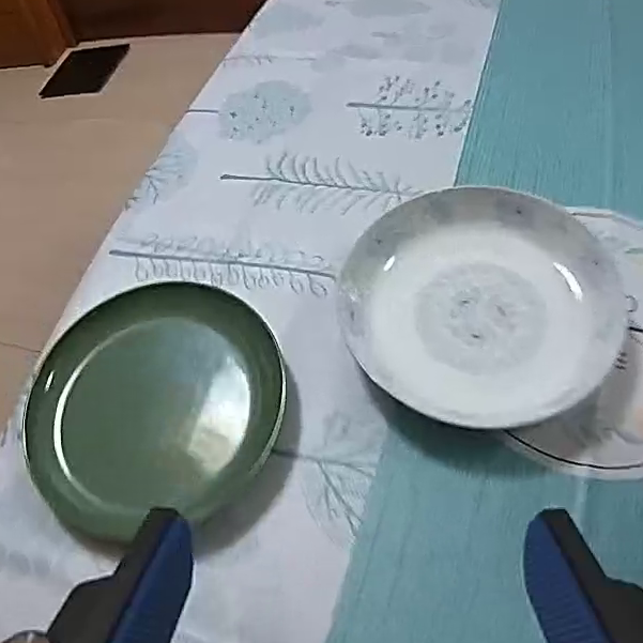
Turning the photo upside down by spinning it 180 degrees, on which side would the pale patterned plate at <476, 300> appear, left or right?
Left.
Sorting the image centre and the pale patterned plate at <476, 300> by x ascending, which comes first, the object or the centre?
The centre.
